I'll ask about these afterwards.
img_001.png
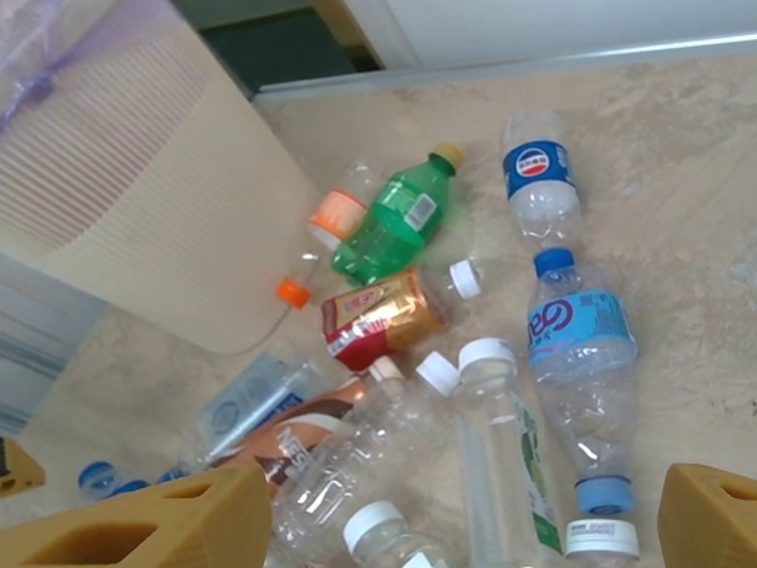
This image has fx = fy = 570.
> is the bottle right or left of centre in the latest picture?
Right.
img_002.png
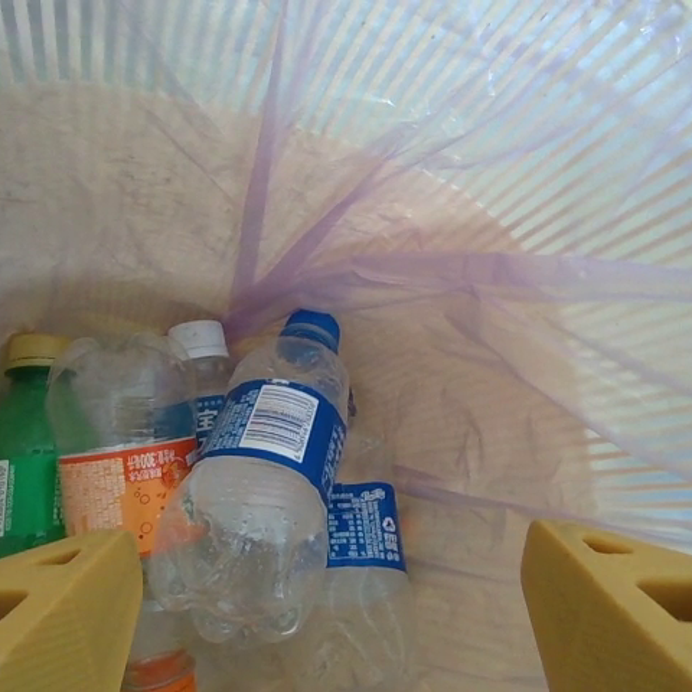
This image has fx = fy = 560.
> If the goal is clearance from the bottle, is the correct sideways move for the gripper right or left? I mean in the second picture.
Right.
